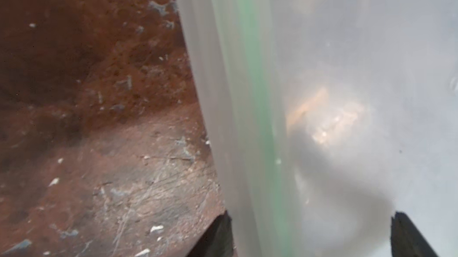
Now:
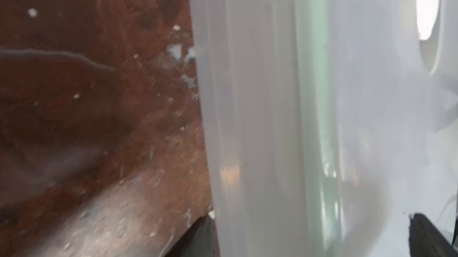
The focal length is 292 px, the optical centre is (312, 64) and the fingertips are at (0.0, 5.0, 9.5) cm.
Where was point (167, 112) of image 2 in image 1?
[139, 41]
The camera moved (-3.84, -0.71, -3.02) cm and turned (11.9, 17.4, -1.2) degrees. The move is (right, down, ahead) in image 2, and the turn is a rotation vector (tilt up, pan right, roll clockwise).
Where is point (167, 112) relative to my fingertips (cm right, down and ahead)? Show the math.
Match in image 1: (139, 41)
Lens distortion: small
With the camera's turn undone = (139, 41) rotated by (-11.9, -17.4, 1.2) degrees = (-14, 99)
Shift in x = -14 - 167 = -181 px
Pixels from centre = -14 - 312 = -326 px
Depth = (focal length * move right - pixels from centre * move ahead) / shift = (292 * (-3.84) - (-326) * (-3.02)) / (-181) = (-1121.28 - 984.52) / (-181) = -2105.8 / (-181) = 11.6 cm
Right of the camera = (x - centre x) * depth / focal length = (167 - 312) * 11.6 / 292 = -5.8 cm
Down from the camera = (y - centre y) * depth / focal length = (112 - 64) * 11.6 / 292 = 1.9 cm
Offset = (right, down, depth) - fingertips = (-5.8, 1.9, 11.6) - (0.0, 5.0, 9.5) = (-5.8, -3.1, 2.1) cm
Between the fingers? no
